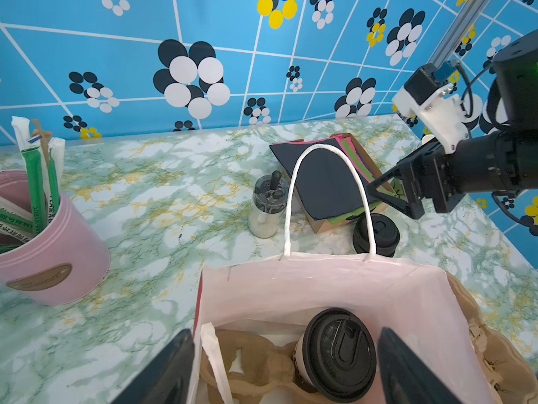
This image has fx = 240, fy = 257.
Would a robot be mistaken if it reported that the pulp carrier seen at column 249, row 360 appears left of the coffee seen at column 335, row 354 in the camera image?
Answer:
no
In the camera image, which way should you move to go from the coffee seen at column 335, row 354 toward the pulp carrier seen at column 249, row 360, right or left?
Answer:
left
